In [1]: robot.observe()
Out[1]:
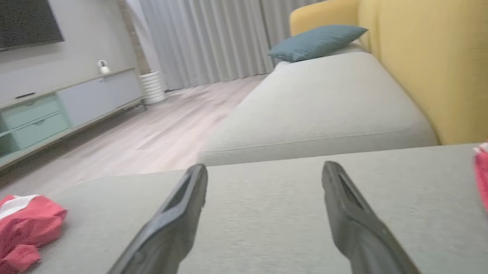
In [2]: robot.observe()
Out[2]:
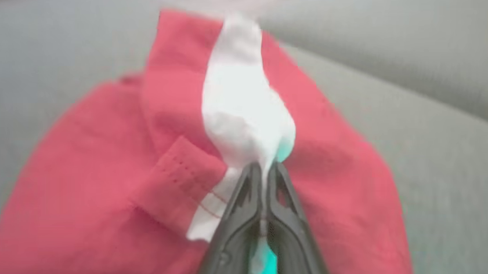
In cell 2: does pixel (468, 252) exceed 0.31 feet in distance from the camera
yep
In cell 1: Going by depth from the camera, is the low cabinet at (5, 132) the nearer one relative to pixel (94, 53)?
yep
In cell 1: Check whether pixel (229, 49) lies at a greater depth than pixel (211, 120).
yep
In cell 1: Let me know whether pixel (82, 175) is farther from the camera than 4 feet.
yep
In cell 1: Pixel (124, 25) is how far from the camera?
12 feet or so.
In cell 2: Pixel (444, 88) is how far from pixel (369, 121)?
About 1 foot, straight-line.
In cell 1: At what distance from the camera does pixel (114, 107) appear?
The camera is 10 feet from pixel (114, 107).
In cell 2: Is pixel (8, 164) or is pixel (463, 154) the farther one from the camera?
The more distant is pixel (463, 154).
